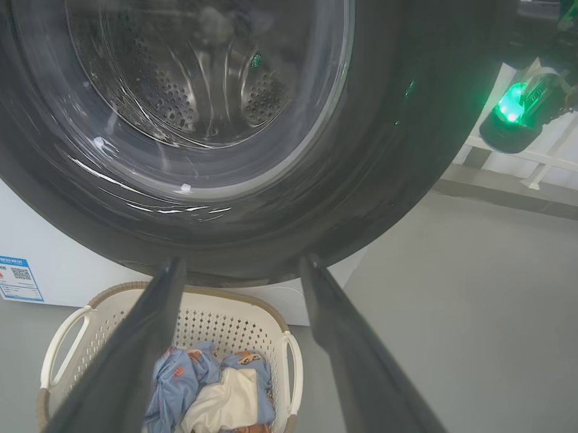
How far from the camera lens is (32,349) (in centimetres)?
41.4

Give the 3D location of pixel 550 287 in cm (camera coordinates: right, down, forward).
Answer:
(82.0, 22.6, 99.3)

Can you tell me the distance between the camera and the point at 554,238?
1312 millimetres

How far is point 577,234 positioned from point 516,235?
0.392m

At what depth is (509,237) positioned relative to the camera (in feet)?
4.017

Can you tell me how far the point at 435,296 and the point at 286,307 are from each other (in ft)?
1.547

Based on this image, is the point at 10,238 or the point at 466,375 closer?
the point at 10,238

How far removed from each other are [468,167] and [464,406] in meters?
1.339

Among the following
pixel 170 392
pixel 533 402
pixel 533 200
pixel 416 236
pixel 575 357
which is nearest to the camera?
pixel 170 392

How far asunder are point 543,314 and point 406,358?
0.527 meters

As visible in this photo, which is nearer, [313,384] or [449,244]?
[313,384]

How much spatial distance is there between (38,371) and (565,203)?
1.989 m

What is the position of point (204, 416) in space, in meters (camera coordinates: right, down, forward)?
(-0.111, 0.268, 0.366)

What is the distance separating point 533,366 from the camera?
2.299ft

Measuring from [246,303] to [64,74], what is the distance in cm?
38.3

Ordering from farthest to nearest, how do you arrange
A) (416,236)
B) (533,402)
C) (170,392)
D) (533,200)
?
(533,200) → (416,236) → (533,402) → (170,392)

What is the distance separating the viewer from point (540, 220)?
4.704 ft

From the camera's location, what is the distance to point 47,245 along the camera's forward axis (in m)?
0.388

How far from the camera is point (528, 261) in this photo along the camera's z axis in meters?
1.094

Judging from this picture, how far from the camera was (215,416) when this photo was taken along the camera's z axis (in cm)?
36.1

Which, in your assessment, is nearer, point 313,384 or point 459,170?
point 313,384

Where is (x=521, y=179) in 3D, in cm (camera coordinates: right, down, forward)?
(115.8, -18.3, 160.7)

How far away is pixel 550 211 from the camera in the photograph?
147.8cm
